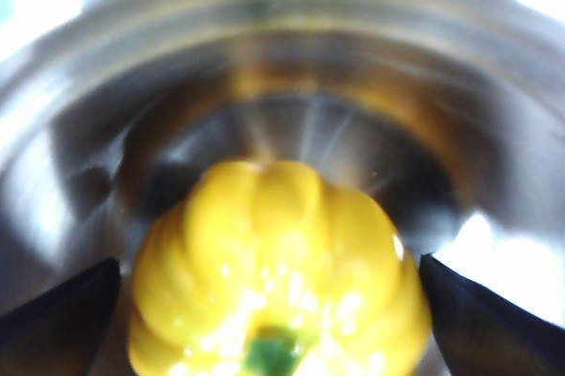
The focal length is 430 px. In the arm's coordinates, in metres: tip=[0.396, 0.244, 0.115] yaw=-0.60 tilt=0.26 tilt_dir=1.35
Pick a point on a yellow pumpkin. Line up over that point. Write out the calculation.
Yellow pumpkin: pixel (280, 263)
Going straight down, the gripper lands at: (272, 270)
Gap right in the image ≈ 0.004 m
Gap up in the image ≈ 0.014 m
Image right, in the arm's axes = (cos(yaw), sin(yaw)) = (cos(-0.60), sin(-0.60)) = (0.825, -0.565)
Image up, in the arm's axes = (-sin(yaw), cos(yaw)) = (0.565, 0.825)
Move = gap right × image right + gap up × image up = 0.004 × (0.825, -0.565) + 0.014 × (0.565, 0.825) = (0.011, 0.009) m
Goal = tip + move = (0.396, 0.244) + (0.011, 0.009) = (0.407, 0.253) m
Length of the move = √(0.011² + 0.009²) = 0.014 m
Lined up to begin with (within 0.02 m)? 0.014 < 0.02, so yes
